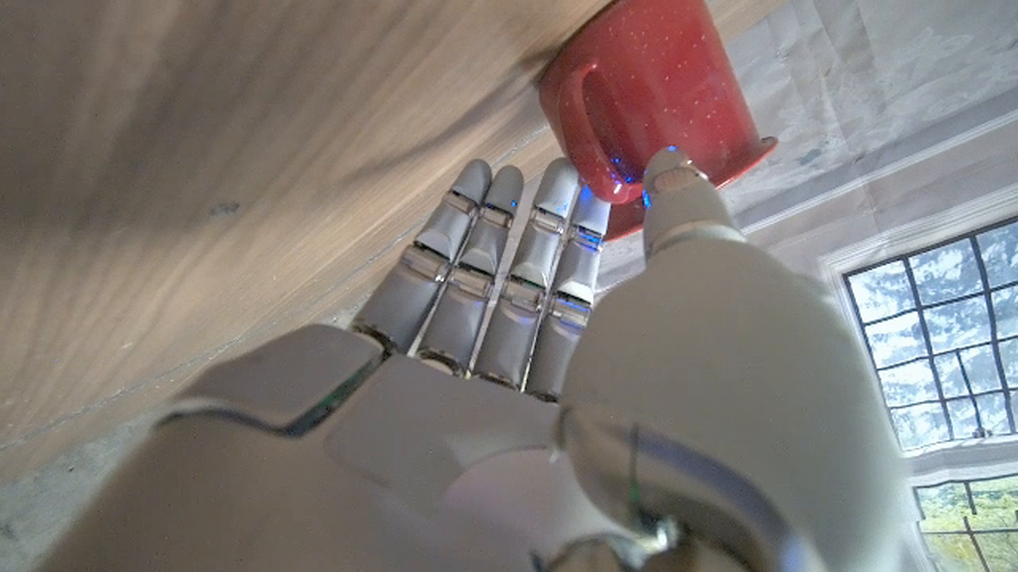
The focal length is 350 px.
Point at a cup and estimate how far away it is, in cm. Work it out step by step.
Pixel: (641, 94)
Edge pixels: (564, 147), (728, 63)
Size in pixels = √((728 - 564)² + (147 - 63)²) = 184 px
True size ≈ 7.2 cm
Distance from the camera = focal length × true size / size in pixels = 350 × 7.2 / 184 = 13.7 cm
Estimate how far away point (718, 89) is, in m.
0.14
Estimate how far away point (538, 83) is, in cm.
17.5
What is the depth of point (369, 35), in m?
0.08
